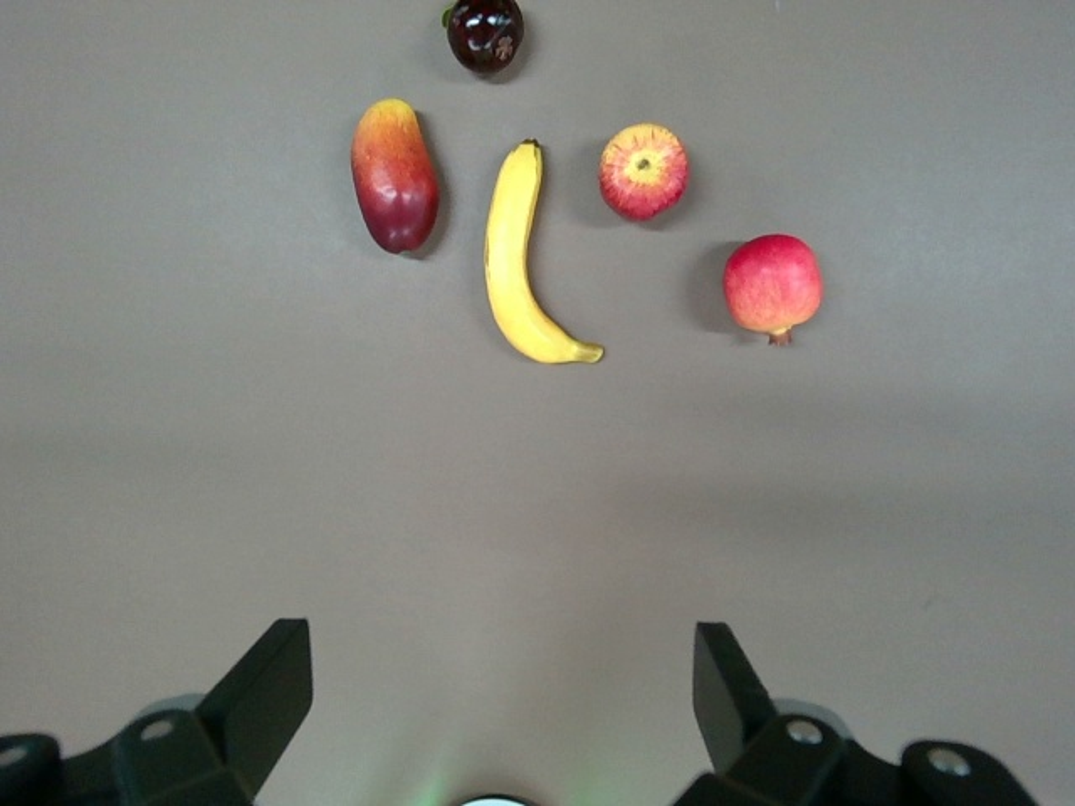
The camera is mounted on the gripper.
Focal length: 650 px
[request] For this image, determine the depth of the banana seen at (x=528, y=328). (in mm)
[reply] The camera is 551 millimetres from the banana seen at (x=528, y=328).
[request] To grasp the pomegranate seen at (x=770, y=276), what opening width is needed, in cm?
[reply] Somewhere near 7.7 centimetres.
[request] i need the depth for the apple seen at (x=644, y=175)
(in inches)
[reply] Estimated at 19.4 inches.
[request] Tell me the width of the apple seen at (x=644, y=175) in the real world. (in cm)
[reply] Approximately 6.9 centimetres.
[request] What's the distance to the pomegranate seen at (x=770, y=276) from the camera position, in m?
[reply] It's roughly 0.495 metres from the lens.
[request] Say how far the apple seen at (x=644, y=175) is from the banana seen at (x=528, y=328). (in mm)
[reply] That's roughly 152 millimetres.
